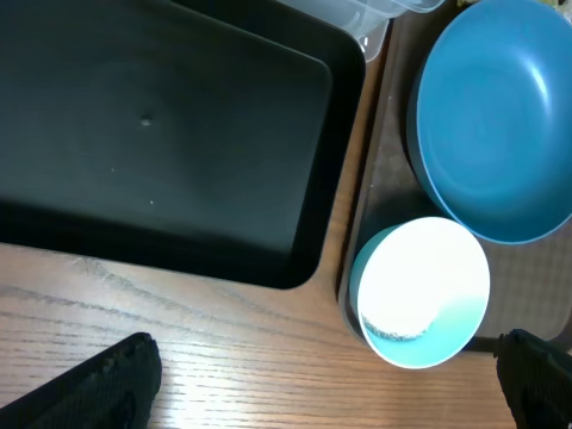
[request] Horizontal and vertical move so the jaws point at the black tray at (149, 114)?
[reply] Left: 121 mm; up: 17 mm.
[request] Looking at the image, is the blue bowl at (507, 125) situated on the gripper's left or right?
[reply] Right.
[request] Along the approach vector, what's the offset from the TCP to the blue bowl at (507, 125)?
[reply] 296 mm.
